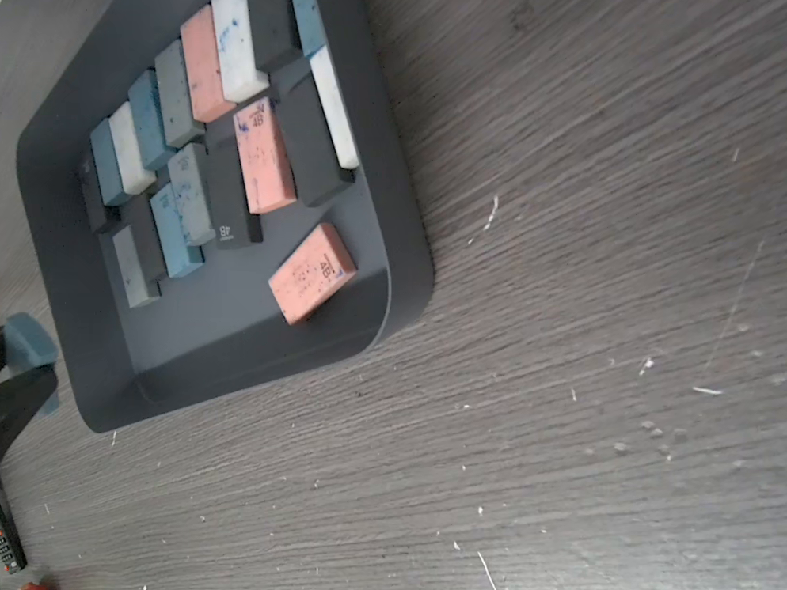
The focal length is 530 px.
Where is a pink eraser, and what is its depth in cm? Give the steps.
Position in the image: (315, 272)
Edges: (292, 253), (330, 297)
Span in the image = √((330 - 292)² + (297 - 253)²) = 58 px
Real span ≈ 2.8 cm
Depth = focal length · real span / span in the image = 530 · 2.8 / 58 = 25.6 cm
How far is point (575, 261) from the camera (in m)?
0.184
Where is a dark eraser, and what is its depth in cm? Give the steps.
Position in the image: (321, 180)
Edges: (286, 91), (330, 197)
Span in the image = √((330 - 286)² + (197 - 91)²) = 115 px
Real span ≈ 4.9 cm
Depth = focal length · real span / span in the image = 530 · 4.9 / 115 = 22.6 cm
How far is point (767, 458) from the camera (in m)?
0.159
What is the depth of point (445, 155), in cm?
20.9
